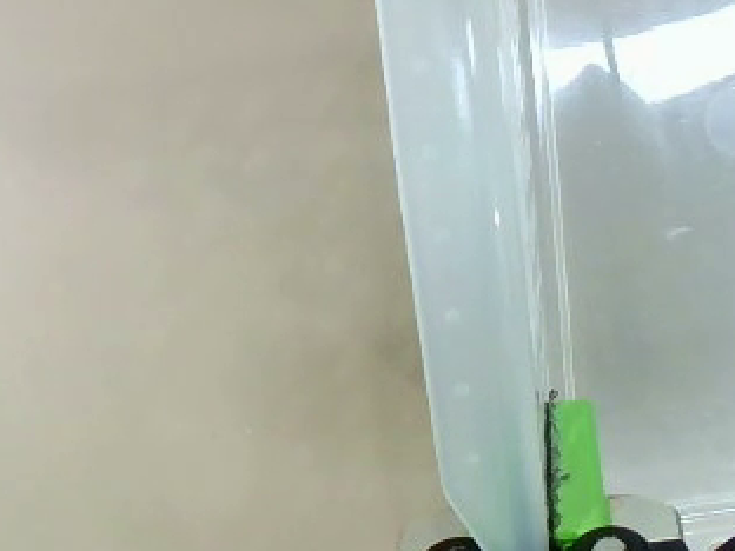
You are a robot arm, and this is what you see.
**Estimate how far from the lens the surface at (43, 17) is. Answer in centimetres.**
Approximately 18.1 centimetres.

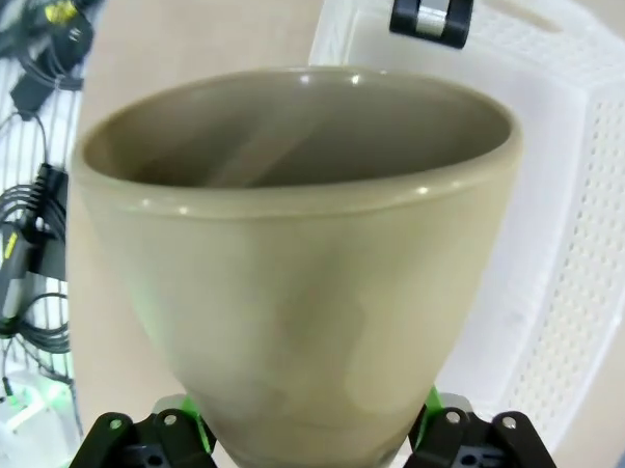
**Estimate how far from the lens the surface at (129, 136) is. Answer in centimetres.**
Approximately 8.8 centimetres.

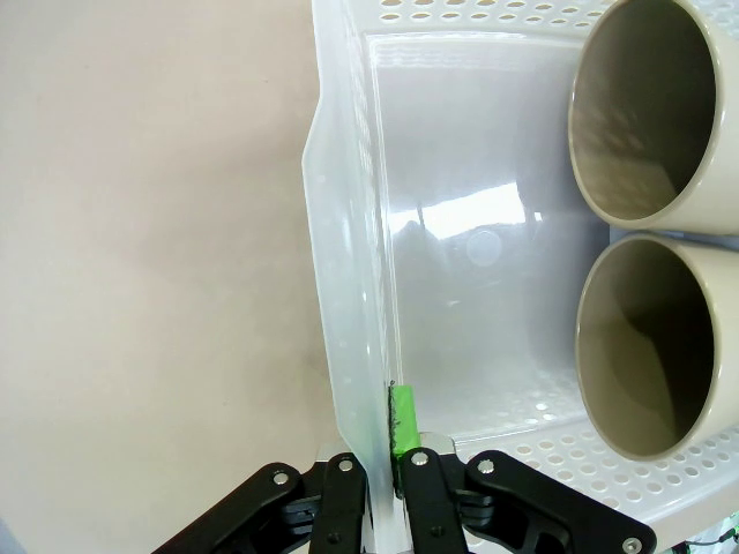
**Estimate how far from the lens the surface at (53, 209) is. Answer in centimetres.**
Approximately 17.2 centimetres.

